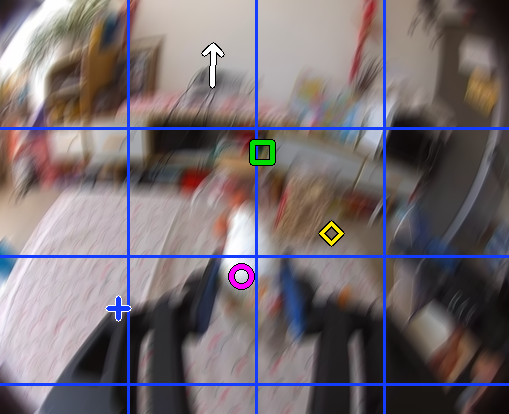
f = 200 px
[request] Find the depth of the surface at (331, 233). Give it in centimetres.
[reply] Roughly 41.0 centimetres.
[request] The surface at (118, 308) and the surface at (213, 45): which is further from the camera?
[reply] The surface at (213, 45).
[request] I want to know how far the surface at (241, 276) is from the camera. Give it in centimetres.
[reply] Roughly 9.8 centimetres.
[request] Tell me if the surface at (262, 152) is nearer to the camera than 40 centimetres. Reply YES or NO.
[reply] NO.
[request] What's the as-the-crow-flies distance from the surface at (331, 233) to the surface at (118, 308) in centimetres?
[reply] Roughly 42.2 centimetres.
